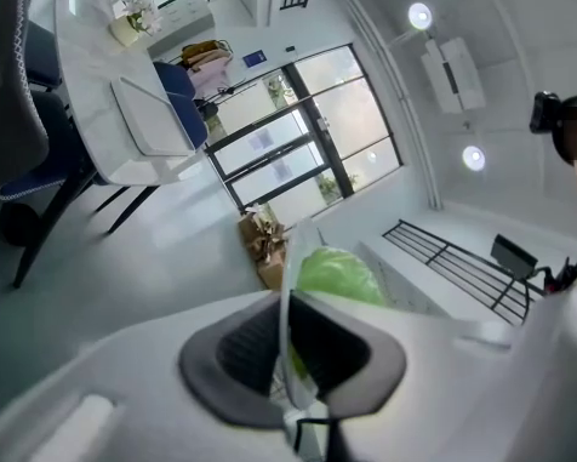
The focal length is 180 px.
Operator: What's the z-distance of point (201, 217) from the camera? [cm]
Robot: Around 325.0 cm.
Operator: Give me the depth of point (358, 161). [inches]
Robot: Around 174.5 in.
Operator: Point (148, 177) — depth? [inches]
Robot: The camera is 15.2 in from point (148, 177).
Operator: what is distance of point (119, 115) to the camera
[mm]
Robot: About 306 mm from the camera.
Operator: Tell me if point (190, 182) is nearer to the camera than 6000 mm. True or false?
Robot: true
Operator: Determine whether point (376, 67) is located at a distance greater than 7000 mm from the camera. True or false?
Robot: false
